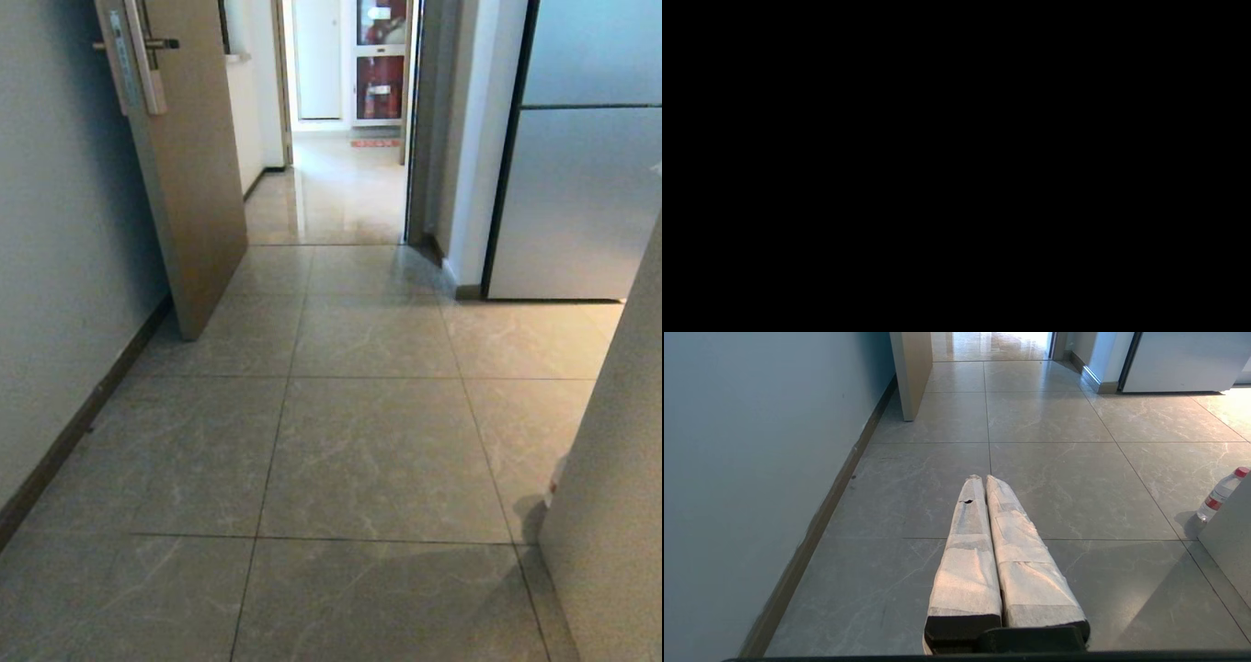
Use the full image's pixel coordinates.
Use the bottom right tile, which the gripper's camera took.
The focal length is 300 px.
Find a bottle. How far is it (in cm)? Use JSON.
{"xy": [1221, 493], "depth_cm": 93.1}
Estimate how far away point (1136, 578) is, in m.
0.87
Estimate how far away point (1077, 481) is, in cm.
120.4
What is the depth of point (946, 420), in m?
1.62
